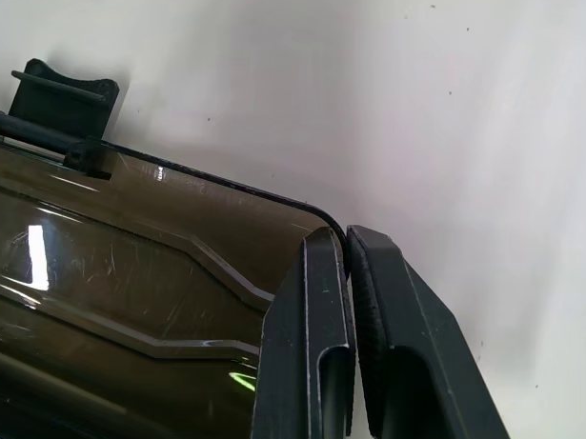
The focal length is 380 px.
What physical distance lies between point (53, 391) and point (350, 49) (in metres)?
0.13

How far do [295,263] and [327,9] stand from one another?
0.275 feet

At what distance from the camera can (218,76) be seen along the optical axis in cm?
11.9

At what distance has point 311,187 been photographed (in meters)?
0.11

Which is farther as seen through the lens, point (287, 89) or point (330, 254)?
point (287, 89)

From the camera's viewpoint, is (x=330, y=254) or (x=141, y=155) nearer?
(x=330, y=254)

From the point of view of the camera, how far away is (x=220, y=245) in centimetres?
10.5

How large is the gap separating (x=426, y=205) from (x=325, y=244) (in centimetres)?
4.1

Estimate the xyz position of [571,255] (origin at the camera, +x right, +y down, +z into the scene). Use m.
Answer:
(0.076, 0.010, 0.102)

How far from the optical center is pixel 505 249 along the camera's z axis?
0.345ft

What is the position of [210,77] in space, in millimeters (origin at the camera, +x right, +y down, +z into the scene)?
(-27, -46, 120)

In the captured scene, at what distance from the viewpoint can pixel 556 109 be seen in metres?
0.11

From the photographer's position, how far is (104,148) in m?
0.11

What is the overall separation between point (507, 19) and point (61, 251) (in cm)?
15.0

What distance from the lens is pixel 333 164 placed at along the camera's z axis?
11.2 cm

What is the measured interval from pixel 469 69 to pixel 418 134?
25mm

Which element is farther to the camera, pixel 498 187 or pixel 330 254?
pixel 498 187

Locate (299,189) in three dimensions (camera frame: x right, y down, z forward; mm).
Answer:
(2, -9, 113)

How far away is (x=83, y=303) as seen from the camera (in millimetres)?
110

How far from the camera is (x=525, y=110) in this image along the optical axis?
0.11 metres

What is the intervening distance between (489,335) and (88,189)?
12.3 cm
